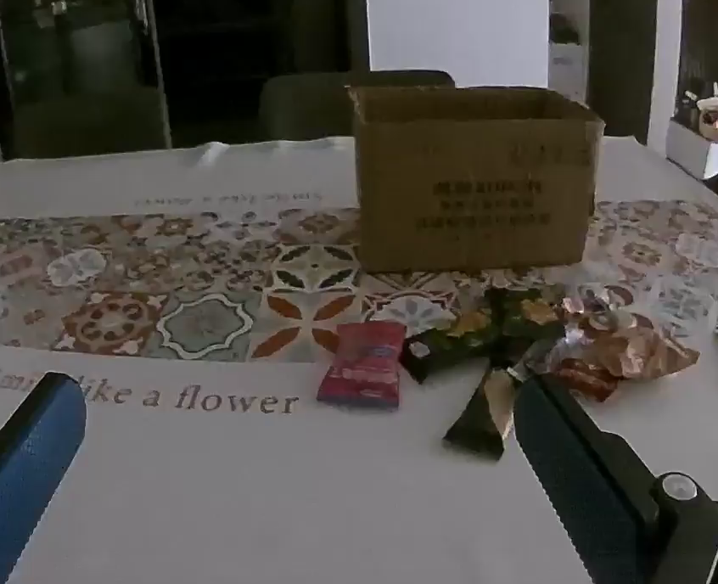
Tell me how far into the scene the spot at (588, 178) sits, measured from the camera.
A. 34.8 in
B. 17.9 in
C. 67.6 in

B. 17.9 in

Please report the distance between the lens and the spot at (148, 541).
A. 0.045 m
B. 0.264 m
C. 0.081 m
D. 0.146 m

B. 0.264 m

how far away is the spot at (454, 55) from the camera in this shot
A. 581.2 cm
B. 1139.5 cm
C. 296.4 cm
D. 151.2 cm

D. 151.2 cm

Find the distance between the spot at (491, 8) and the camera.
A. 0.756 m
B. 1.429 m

B. 1.429 m

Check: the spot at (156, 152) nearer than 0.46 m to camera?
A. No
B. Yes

A. No

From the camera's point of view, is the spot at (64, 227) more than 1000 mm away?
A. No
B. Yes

A. No

